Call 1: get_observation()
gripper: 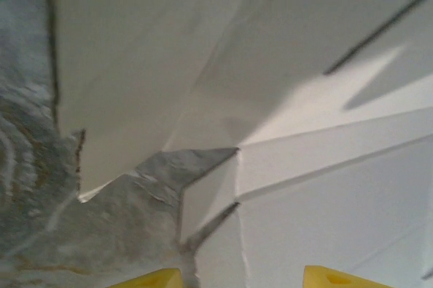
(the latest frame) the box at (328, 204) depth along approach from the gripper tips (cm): 7
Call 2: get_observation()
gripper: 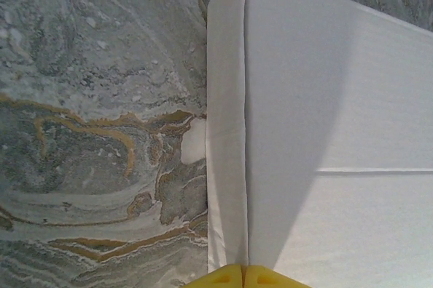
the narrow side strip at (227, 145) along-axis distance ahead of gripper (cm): 4
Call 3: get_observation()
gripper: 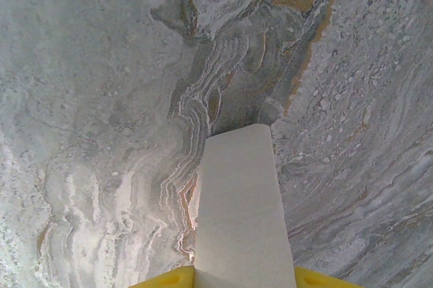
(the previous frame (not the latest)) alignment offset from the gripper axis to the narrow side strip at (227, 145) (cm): 1 left, then 3 up
